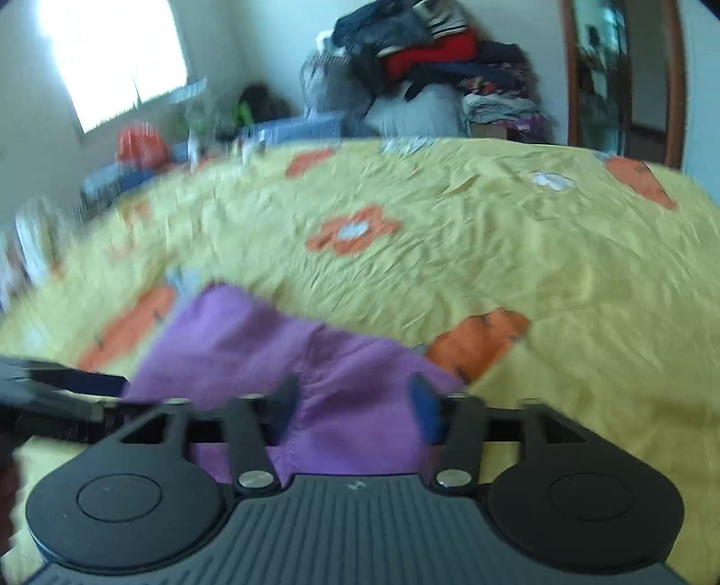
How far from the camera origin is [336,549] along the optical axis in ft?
0.13

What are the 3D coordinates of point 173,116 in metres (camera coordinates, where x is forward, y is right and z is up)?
(2.022, -1.421, 1.421)

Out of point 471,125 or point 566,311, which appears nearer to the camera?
point 566,311

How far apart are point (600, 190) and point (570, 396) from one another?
0.31 metres

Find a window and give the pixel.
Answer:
(113, 58)

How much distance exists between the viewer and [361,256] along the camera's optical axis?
31.8 cm

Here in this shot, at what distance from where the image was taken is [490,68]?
141.8 centimetres

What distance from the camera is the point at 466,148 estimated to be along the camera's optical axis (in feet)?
1.62

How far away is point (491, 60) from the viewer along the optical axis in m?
1.41

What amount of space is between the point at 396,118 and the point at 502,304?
1.78 m

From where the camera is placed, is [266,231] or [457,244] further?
[266,231]

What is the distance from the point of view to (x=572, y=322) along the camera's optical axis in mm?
200

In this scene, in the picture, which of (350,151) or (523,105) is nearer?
(350,151)

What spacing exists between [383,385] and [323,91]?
6.364 feet

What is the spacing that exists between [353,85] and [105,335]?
1.83 m

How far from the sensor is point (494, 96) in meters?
1.47

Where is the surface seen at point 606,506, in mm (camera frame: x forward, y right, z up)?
(39, 44, -37)

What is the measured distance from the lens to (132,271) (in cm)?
42.3
